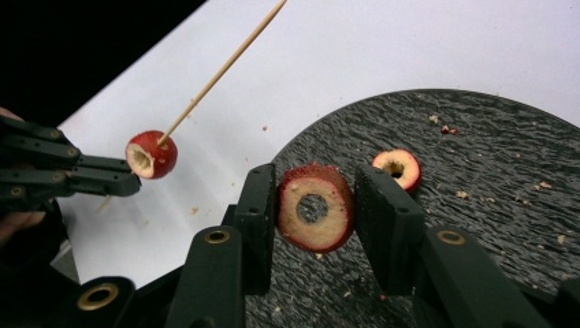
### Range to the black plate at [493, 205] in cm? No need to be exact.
The camera is 16 cm from the black plate at [493, 205].

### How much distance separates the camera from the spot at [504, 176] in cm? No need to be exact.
It's about 16 cm away.

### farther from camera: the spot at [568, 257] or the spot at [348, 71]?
I think the spot at [348, 71].

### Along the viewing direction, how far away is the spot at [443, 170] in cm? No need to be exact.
Its depth is about 17 cm.

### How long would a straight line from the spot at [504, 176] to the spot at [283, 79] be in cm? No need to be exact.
Close to 19 cm.

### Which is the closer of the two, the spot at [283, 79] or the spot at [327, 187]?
Going with the spot at [327, 187].

